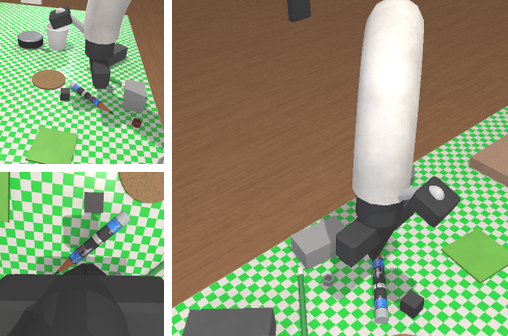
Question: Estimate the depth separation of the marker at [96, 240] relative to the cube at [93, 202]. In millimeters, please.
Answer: Roughly 26 millimetres.

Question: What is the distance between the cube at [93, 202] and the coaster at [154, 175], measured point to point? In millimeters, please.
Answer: approx 85 millimetres

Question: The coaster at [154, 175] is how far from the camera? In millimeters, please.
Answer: Maybe 154 millimetres.

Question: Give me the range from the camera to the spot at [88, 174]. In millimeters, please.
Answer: Maybe 165 millimetres.

